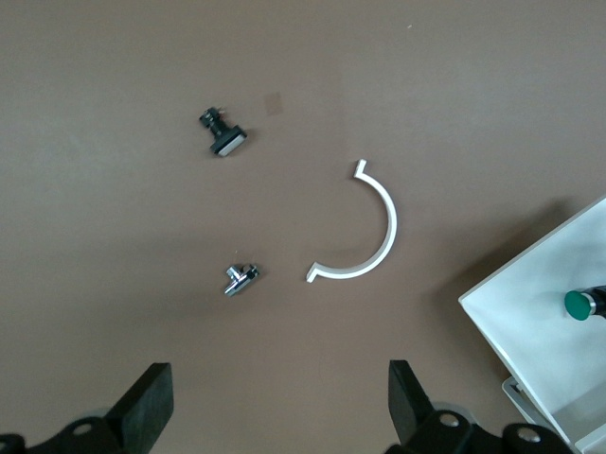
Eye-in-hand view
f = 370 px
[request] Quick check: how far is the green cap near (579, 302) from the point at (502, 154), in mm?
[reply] 225 mm
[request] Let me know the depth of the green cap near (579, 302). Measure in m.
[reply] 0.481 m
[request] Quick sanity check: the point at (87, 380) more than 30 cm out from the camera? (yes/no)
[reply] Yes
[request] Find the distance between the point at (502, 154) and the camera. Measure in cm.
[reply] 52.8 cm
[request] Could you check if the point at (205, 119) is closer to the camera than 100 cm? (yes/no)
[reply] Yes
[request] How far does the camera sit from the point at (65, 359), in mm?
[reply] 583 mm
